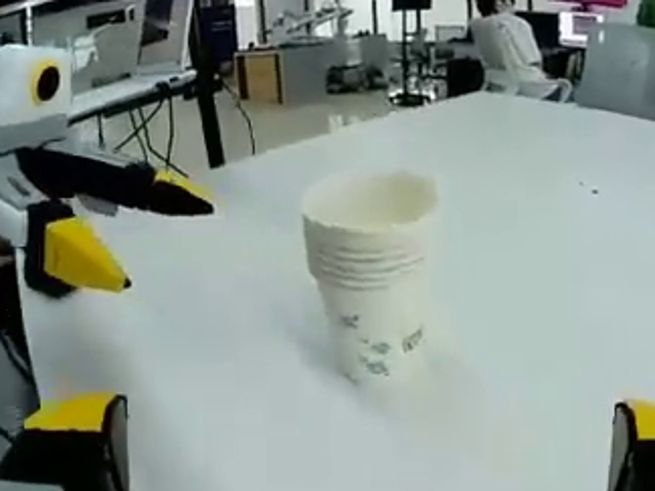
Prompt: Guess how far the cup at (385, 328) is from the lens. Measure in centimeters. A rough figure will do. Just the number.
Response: 23

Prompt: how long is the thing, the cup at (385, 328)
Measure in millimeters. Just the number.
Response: 126

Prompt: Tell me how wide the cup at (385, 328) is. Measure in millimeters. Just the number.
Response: 60

